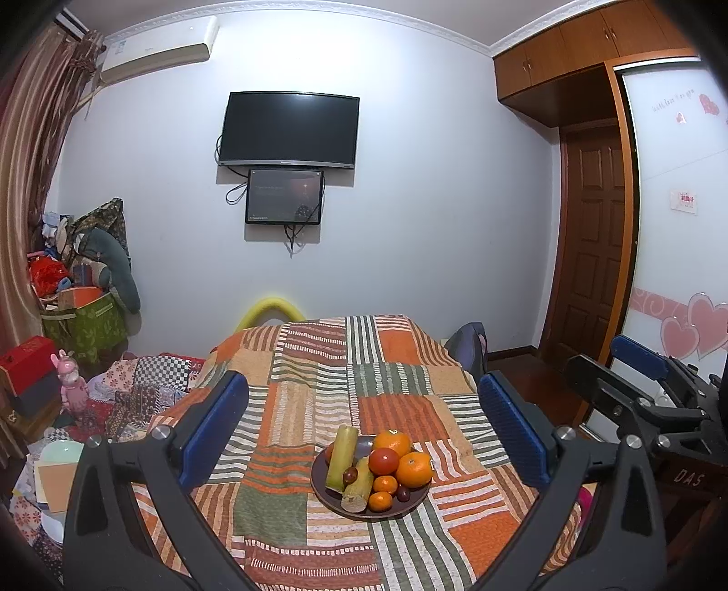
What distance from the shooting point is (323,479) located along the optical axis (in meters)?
0.371

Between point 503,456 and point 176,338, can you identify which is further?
point 176,338

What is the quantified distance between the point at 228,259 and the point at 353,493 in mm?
1367

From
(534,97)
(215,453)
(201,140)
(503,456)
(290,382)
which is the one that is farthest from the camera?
(534,97)

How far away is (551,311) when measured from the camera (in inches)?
76.62

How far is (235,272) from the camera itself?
140.5 centimetres

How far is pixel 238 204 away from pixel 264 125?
17.52 inches

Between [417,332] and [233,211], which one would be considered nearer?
[417,332]

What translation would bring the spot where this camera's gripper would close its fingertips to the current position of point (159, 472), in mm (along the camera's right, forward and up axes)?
(-53, -84, -12)

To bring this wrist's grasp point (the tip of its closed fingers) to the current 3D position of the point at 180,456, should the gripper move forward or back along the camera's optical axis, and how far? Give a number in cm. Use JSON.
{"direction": "back", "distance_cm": 7.3}

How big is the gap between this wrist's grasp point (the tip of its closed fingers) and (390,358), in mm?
664

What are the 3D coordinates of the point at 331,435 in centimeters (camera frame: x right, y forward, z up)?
(-6.6, 48.5, -27.4)

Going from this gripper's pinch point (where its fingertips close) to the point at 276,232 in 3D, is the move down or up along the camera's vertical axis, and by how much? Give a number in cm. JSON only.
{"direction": "up", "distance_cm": 36.0}

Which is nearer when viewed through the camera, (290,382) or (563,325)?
(290,382)

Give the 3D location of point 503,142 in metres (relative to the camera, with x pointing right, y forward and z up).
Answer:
(0.996, 1.619, 1.087)

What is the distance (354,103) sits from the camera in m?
1.276

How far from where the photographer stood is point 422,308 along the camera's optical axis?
1.749 metres

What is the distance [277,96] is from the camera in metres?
1.162

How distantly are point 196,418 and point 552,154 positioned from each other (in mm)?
2640

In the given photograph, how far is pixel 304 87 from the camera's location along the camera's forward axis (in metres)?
1.234

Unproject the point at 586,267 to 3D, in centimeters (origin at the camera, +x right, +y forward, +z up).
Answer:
(164.9, 159.8, 19.1)

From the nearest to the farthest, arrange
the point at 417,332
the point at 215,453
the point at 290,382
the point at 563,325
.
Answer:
1. the point at 215,453
2. the point at 290,382
3. the point at 417,332
4. the point at 563,325

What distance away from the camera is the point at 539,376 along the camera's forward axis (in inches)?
71.04

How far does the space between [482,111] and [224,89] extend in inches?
65.77

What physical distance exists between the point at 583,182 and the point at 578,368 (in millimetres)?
2300

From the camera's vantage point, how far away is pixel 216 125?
1.168 meters

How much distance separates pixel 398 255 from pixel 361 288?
0.971 ft
